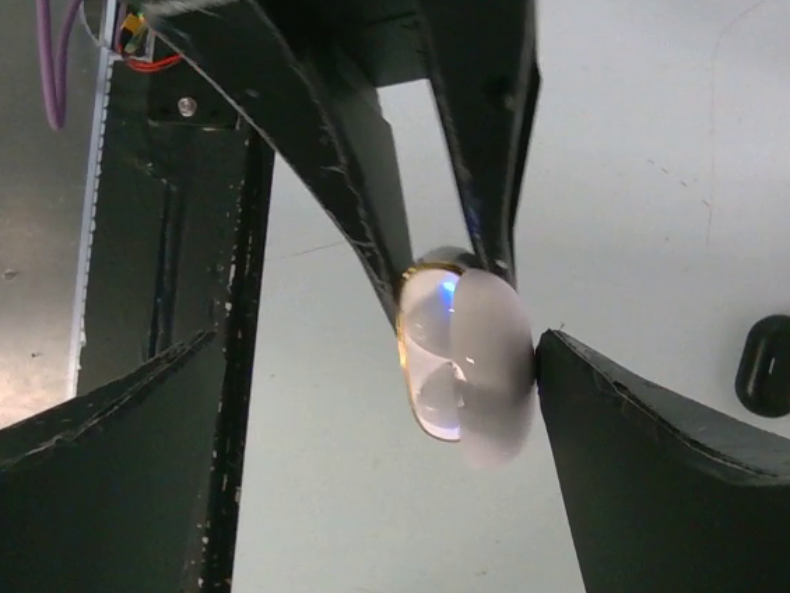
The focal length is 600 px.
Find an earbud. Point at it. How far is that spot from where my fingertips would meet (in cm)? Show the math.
Where the fingertips would meet: pixel (378, 343), depth ~ 14.9 cm
Earbud: pixel (464, 334), depth ~ 14.5 cm
Ahead = object depth - fingertip depth = 14.5 - 14.9 = -0.4 cm
Right of the fingertips ~ 2.1 cm
Down from the fingertips ~ -0.2 cm
Straight-line distance = sqrt(ahead**2 + right**2 + down**2) = sqrt((-0.4)**2 + 2.1**2 + (-0.2)**2) = 2.1 cm
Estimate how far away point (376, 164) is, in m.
0.163
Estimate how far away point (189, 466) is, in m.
0.121
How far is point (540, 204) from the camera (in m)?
0.421
